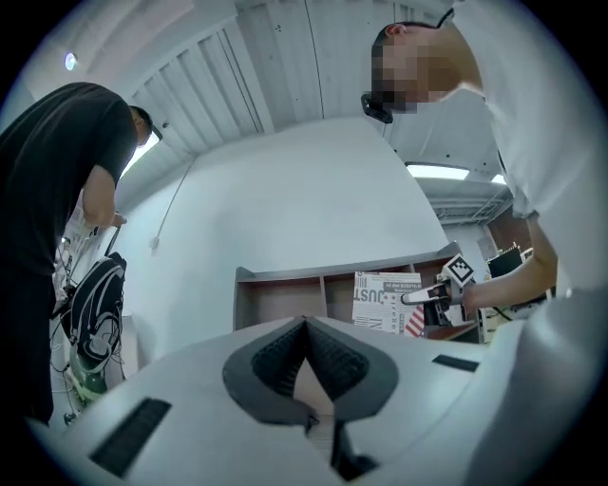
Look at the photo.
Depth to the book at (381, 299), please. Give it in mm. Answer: 301 mm
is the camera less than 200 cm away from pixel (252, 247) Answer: yep
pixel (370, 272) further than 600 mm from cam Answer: nope
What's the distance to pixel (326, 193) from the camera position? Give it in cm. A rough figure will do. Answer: 79 cm
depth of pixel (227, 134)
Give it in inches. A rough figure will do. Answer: 53 in
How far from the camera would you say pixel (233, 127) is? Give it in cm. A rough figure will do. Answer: 127 cm
